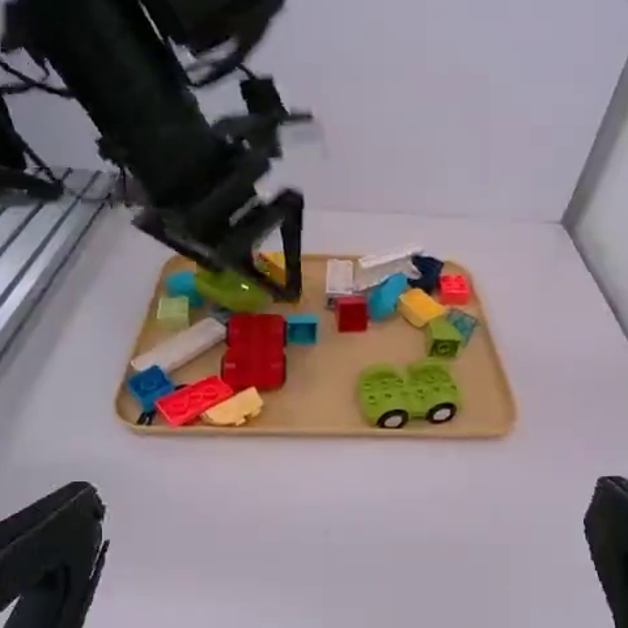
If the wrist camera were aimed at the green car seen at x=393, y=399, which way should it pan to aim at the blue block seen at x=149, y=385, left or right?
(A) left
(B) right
A
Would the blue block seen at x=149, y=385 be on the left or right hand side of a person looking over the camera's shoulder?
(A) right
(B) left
B
